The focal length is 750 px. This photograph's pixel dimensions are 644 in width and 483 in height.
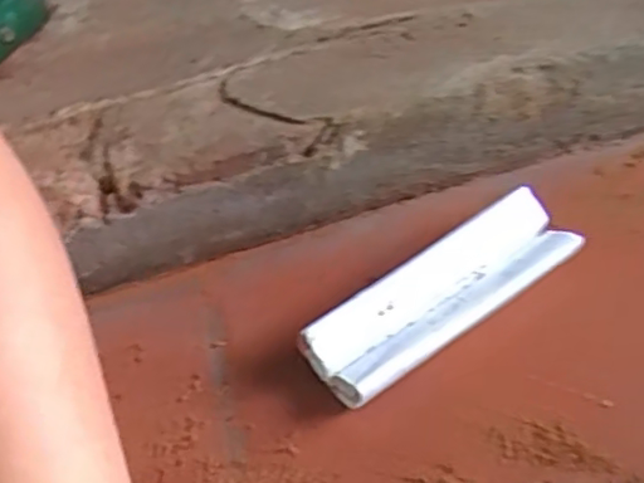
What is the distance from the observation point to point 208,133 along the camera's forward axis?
0.574 m

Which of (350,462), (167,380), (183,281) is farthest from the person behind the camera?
(183,281)

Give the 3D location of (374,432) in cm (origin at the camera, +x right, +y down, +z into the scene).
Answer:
(3.4, 12.6, 49.3)

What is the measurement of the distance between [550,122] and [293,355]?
0.312 metres

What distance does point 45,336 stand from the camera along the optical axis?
229 millimetres

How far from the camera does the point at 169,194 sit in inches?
21.75

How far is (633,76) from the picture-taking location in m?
0.658

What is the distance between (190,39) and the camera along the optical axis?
734 mm

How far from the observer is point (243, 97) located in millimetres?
598

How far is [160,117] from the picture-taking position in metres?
0.592

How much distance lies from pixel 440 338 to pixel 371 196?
0.541 feet

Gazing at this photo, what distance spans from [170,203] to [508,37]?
1.076ft

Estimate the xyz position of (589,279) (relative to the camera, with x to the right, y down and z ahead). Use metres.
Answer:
(0.205, 0.029, 0.575)

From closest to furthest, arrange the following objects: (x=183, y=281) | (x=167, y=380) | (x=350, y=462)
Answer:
(x=350, y=462) < (x=167, y=380) < (x=183, y=281)

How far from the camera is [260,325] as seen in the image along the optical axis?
0.573m

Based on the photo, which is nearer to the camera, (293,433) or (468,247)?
(293,433)

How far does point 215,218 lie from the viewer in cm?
58.1

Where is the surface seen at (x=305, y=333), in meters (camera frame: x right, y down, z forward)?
(-0.011, 0.062, 0.502)

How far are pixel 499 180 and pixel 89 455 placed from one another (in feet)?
1.698

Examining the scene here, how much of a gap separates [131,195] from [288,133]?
12.6 centimetres

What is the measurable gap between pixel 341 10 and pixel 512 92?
0.239 meters

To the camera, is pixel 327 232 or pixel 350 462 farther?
pixel 327 232
